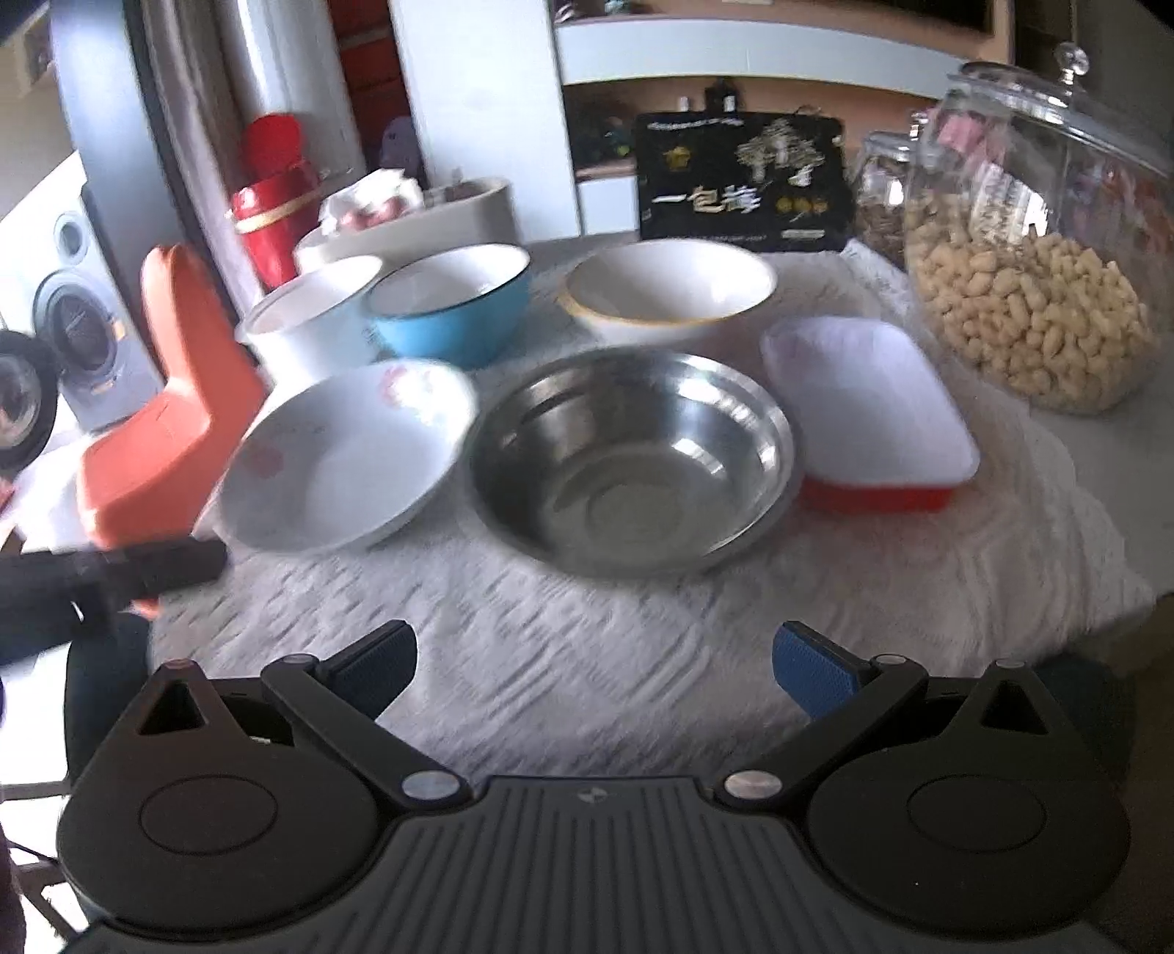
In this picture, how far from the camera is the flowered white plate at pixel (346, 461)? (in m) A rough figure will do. 0.36 m
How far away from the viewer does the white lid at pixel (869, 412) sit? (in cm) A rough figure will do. 34 cm
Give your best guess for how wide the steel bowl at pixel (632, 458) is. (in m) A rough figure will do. 0.16 m
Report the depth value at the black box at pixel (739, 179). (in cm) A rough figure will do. 49 cm
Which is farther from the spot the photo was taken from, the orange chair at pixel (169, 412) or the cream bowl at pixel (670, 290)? the orange chair
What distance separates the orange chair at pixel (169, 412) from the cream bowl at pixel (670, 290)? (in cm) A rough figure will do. 84 cm
